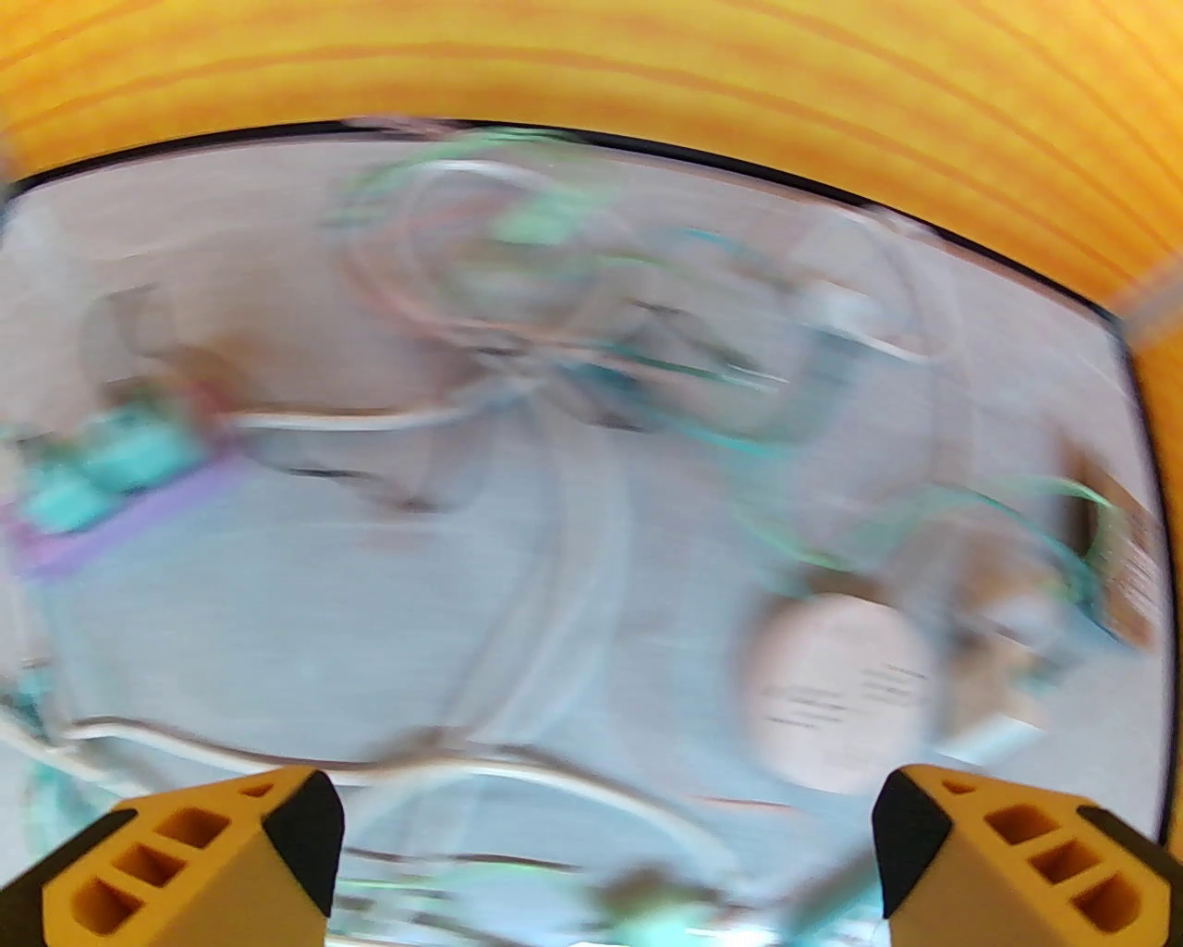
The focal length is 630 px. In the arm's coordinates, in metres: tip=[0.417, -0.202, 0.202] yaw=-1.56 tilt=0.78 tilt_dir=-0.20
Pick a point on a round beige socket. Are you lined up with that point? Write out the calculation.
Round beige socket: at (841, 693)
Where the gripper would land if it went straight down: (477, 711)
Offset right in the image: about 0.171 m
Offset up in the image: about 0.001 m
Image right, in the arm's axes = (cos(yaw), sin(yaw)) = (cos(-1.56), sin(-1.56)) = (0.011, -1.000)
Image up, in the arm's axes = (-sin(yaw), cos(yaw)) = (1.000, 0.011)
Move = offset right * image right + offset up * image up = 0.171 * (0.011, -1.000) + 0.001 * (1.000, 0.011) = (0.003, -0.171) m
New position = tip + move = (0.417, -0.202) + (0.003, -0.171) = (0.420, -0.373) m
Distance to move = sqrt(0.003^2 + (-0.171)^2) = 0.171 m
Lined up (within 0.02 m)? 0.171 >= 0.02, so no
